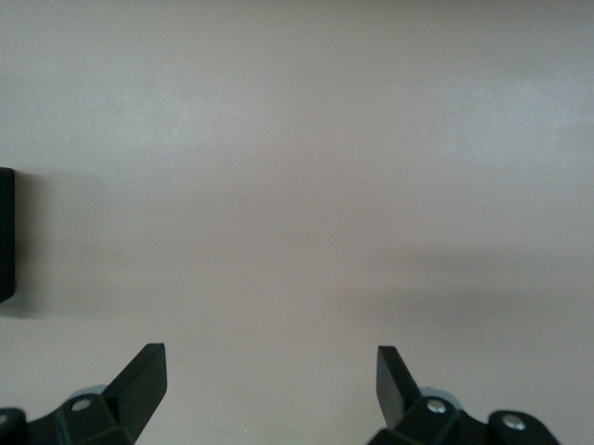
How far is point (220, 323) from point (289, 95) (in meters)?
0.39

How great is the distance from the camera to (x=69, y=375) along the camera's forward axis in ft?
2.08

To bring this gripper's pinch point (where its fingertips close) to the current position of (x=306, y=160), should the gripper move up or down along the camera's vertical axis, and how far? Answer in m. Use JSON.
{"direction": "up", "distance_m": 0.159}

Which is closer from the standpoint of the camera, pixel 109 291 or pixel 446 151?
pixel 446 151

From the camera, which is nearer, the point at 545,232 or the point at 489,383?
the point at 545,232

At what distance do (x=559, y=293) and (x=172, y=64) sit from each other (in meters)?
0.72

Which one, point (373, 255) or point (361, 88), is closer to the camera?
point (361, 88)

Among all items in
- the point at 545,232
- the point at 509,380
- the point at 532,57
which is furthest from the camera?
the point at 509,380

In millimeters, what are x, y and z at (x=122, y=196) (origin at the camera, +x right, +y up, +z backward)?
(-287, 45, -582)

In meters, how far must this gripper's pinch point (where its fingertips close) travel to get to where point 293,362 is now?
0.49

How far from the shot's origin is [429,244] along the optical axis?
58.3cm

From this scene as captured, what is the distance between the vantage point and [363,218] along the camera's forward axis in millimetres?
579

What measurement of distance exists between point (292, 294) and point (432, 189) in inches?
11.13

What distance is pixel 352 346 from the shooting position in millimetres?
614

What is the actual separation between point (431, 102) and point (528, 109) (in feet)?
0.49

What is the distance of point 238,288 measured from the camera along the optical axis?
23.70 inches

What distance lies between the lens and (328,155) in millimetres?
564

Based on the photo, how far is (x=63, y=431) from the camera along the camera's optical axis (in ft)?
0.32

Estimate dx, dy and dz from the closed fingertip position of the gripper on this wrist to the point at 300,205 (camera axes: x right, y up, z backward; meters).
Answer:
(0.012, 0.090, -0.414)

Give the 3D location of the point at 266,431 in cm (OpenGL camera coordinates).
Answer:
(-5.9, -37.5, -64.3)

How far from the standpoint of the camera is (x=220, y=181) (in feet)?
1.89

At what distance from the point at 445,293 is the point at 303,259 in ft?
0.80

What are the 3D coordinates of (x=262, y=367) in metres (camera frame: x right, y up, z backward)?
(-0.065, -0.250, -0.624)

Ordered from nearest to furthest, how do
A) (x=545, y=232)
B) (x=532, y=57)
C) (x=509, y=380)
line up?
(x=532, y=57) < (x=545, y=232) < (x=509, y=380)

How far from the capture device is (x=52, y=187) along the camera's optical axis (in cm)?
58.3

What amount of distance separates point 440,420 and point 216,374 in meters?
0.60

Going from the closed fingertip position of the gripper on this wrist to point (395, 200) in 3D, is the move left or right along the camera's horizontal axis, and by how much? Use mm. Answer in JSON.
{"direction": "right", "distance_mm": 165}
